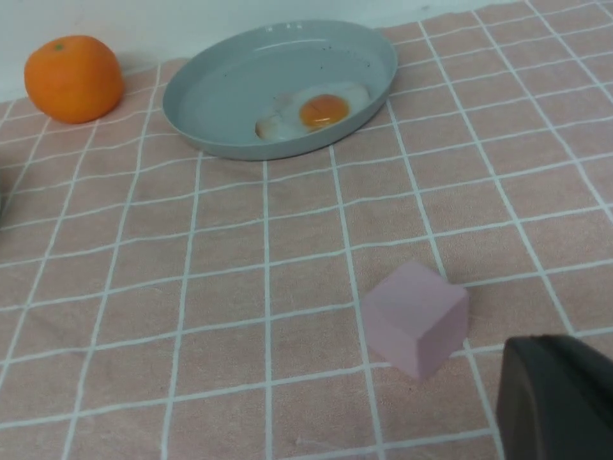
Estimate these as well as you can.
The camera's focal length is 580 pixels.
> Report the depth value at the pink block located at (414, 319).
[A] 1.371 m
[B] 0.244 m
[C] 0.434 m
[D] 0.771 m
B
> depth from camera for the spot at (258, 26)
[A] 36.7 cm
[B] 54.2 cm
B
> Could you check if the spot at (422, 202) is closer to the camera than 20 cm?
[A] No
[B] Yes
A
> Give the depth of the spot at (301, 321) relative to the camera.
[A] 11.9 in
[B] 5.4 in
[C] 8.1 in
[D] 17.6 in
A
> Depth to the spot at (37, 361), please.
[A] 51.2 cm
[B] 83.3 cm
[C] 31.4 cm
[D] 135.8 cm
C
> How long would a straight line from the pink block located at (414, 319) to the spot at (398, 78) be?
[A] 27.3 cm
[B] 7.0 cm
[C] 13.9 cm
A
